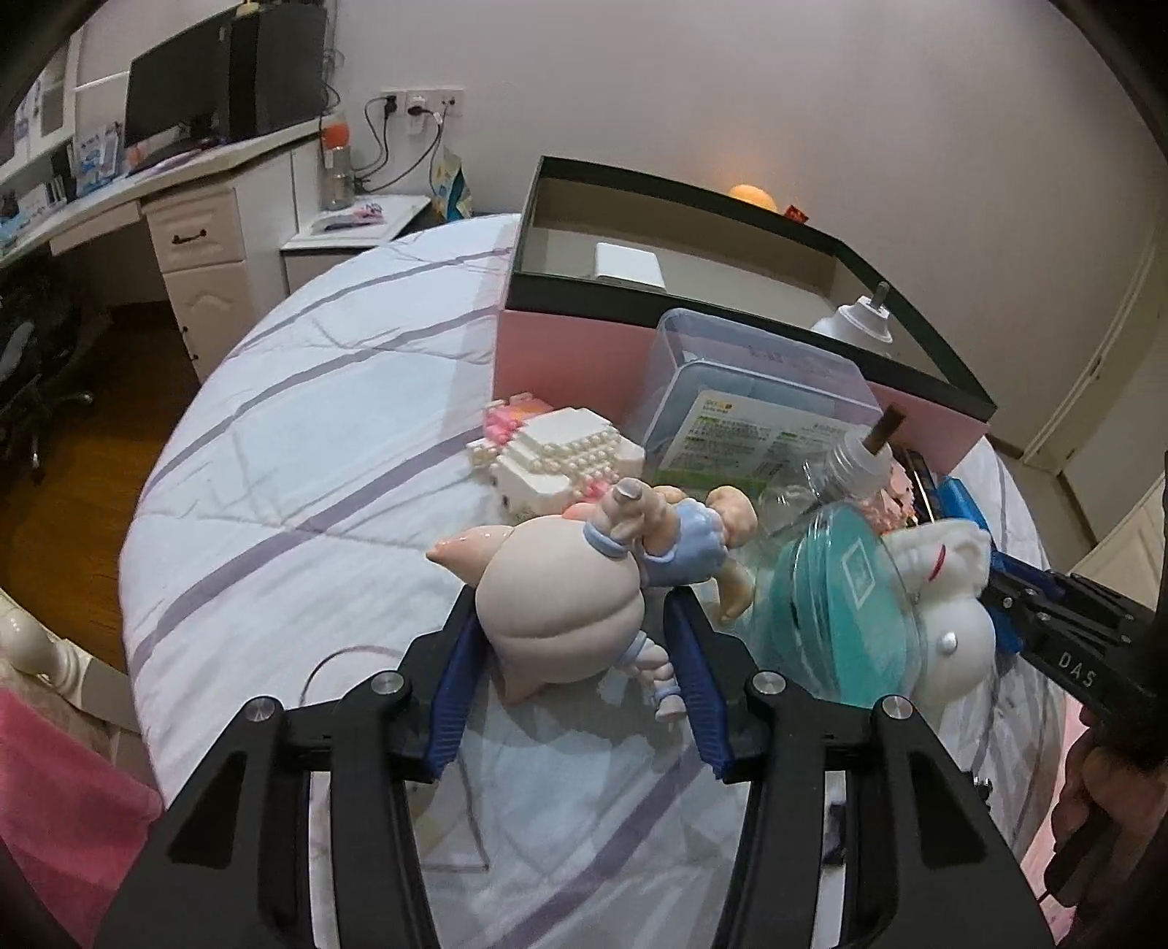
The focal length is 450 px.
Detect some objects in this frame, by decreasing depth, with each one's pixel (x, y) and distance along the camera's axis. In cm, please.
white desk: [308, 255]; 83.4 cm
pink cardboard box: [567, 336]; 14.9 cm
clear plastic box: [720, 400]; 13.1 cm
white building block toy: [558, 459]; 12.9 cm
clear pump bottle: [858, 466]; 12.3 cm
teal round container: [833, 612]; 9.9 cm

